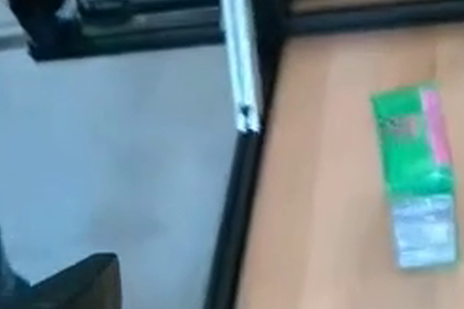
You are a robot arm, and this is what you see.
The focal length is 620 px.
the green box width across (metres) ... 0.036
